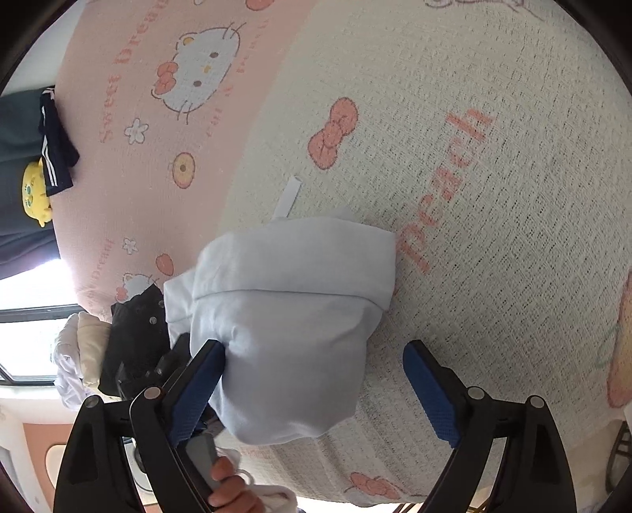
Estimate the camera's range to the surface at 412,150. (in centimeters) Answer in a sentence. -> The distance from the camera to the surface at 412,150 comes out to 11 cm.
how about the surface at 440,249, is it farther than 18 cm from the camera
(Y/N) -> N
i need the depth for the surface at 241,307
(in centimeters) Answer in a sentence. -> The z-distance from the camera to the surface at 241,307 is 11 cm.
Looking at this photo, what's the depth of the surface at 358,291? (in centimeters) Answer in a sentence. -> From the viewpoint of this photo, the surface at 358,291 is 11 cm away.
